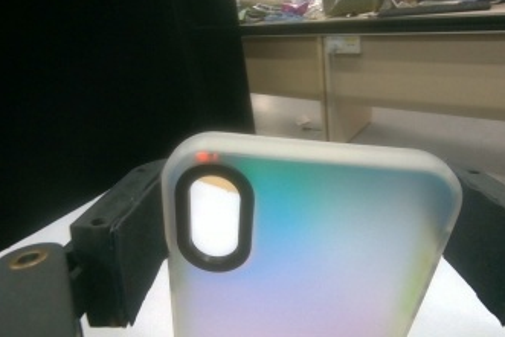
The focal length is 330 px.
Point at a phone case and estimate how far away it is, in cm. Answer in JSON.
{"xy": [351, 206], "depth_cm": 7.8}
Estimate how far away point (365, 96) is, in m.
1.66
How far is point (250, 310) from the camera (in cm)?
9.1
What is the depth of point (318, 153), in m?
0.07
